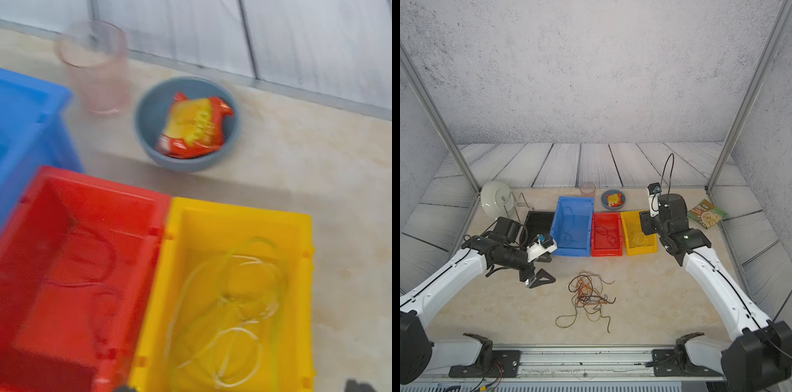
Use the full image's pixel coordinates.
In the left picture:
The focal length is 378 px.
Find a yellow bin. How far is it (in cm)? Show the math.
Pixel: (299, 303)
Edge pixels: (142, 328), (311, 352)
Apparent span = √((311 − 142)² + (352 − 328)²) = 171 px
Physical span ≈ 11.8 cm
Depth = focal length × physical span / apparent span = 378 × 11.8 / 171 = 26.1 cm
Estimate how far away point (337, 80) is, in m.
0.487
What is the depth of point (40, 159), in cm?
31.6
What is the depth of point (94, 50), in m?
0.441
